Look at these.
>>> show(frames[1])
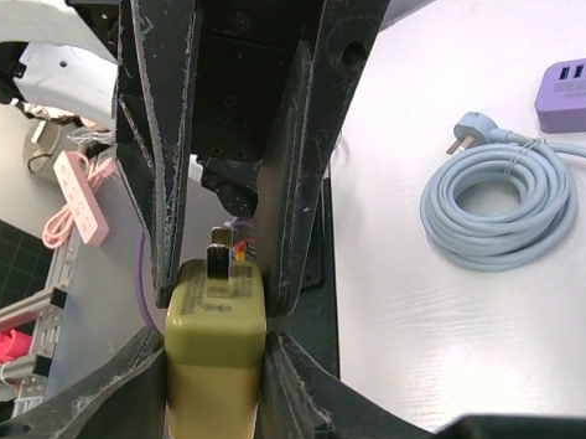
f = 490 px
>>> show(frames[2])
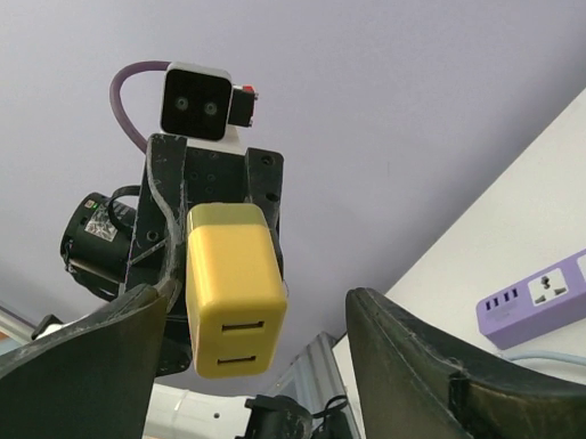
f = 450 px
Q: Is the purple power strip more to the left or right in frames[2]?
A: Right
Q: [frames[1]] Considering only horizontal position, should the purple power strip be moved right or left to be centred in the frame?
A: Left
